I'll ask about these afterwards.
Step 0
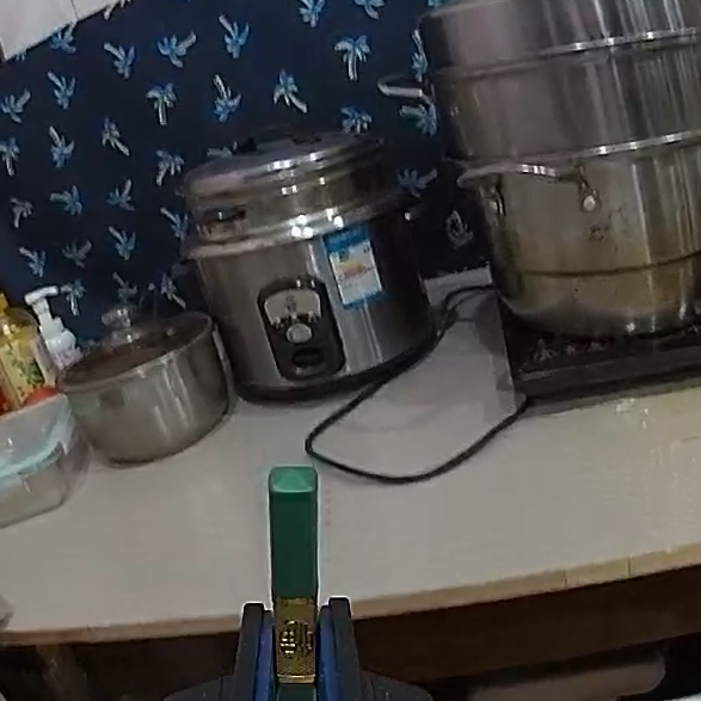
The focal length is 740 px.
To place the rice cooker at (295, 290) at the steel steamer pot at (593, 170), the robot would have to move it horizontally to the right in the image.
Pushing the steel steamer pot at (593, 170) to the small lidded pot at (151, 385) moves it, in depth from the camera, farther
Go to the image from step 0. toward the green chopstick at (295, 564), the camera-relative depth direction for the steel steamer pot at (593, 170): closer
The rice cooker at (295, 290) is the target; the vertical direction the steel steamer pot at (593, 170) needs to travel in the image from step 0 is down.
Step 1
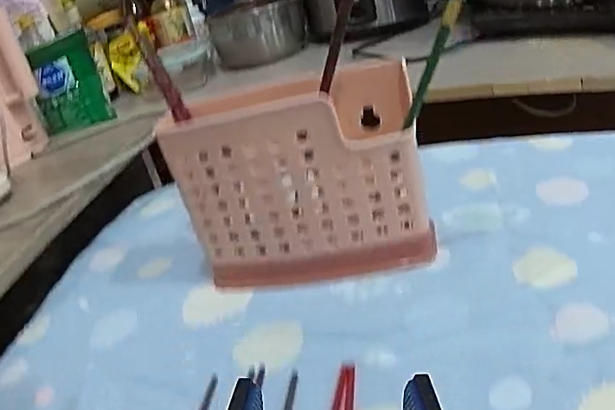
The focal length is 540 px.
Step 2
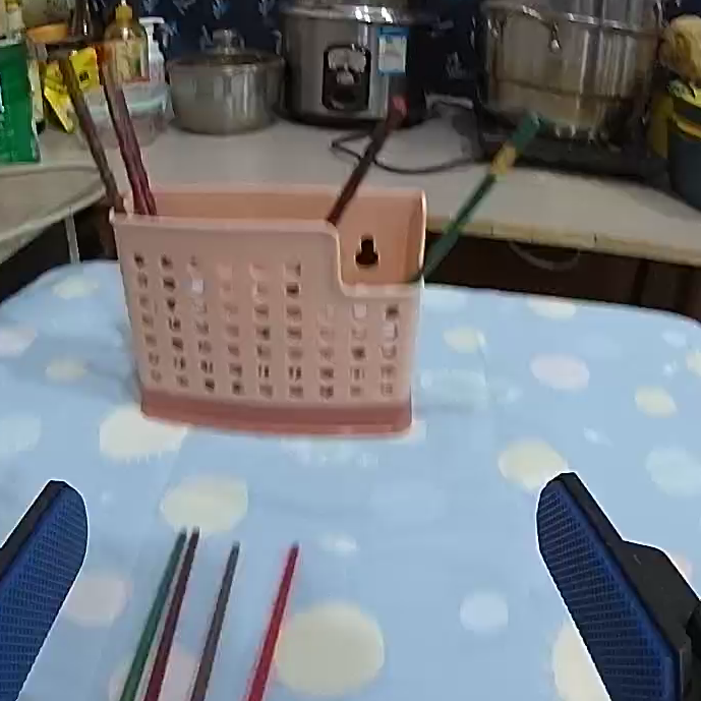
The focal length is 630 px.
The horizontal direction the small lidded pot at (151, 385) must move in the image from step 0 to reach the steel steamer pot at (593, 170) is right.
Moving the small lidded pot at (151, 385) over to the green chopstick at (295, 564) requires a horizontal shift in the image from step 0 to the right.
